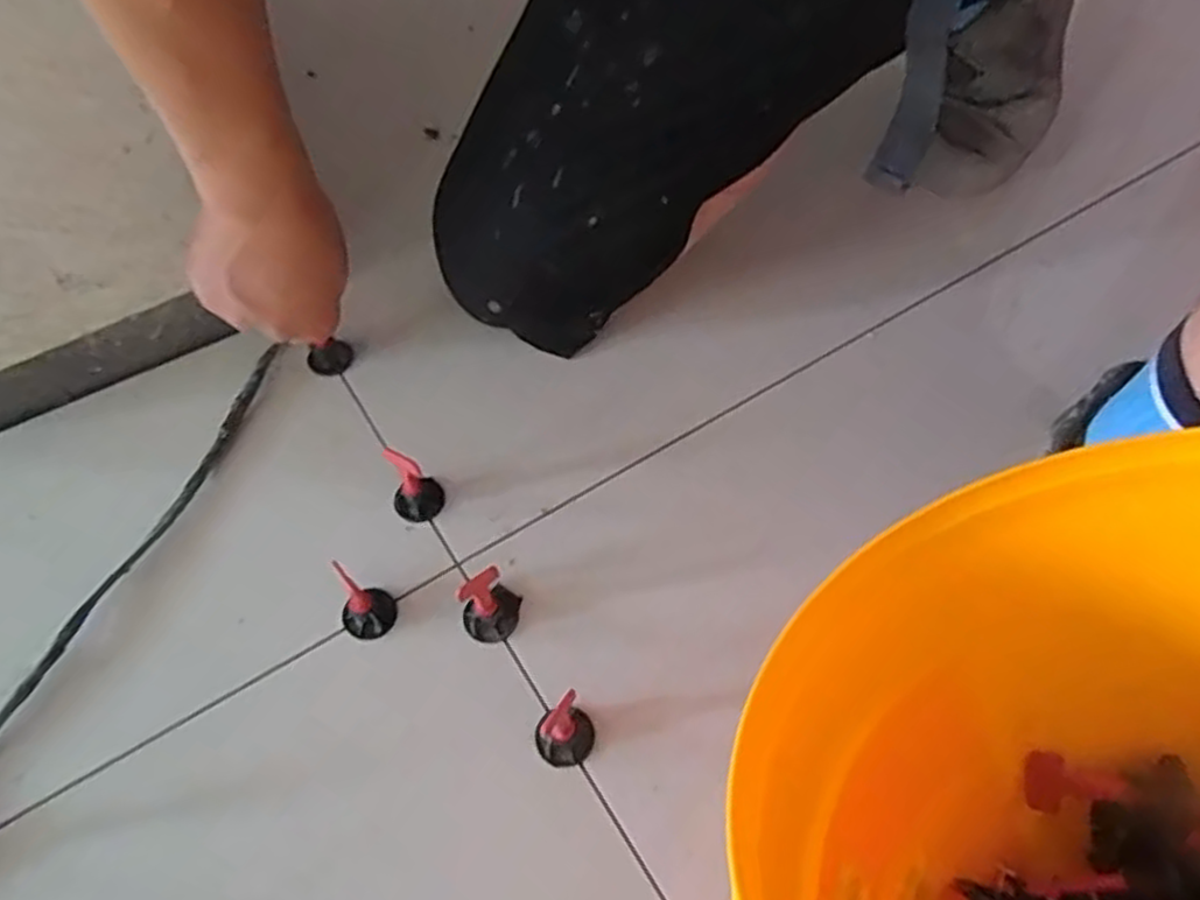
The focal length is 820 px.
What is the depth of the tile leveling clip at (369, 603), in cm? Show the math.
Edge pixels: (331, 565), (397, 604)
Actual span ≈ 4.2 cm
Span in pixels = √((397 − 331)² + (604 − 565)²) = 77 px
Distance = focal length × actual span / span in pixels = 820 × 4.2 / 77 = 44.7 cm
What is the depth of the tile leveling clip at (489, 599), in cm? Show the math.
Edge pixels: (466, 580), (510, 635)
Actual span ≈ 3.8 cm
Span in pixels = √((510 − 466)² + (635 − 580)²) = 70 px
Distance = focal length × actual span / span in pixels = 820 × 3.8 / 70 = 44.5 cm
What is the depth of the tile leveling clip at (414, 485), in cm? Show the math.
Edge pixels: (382, 451), (444, 506)
Actual span ≈ 4.9 cm
Span in pixels = √((444 − 382)² + (506 − 451)²) = 83 px
Distance = focal length × actual span / span in pixels = 820 × 4.9 / 83 = 48.4 cm
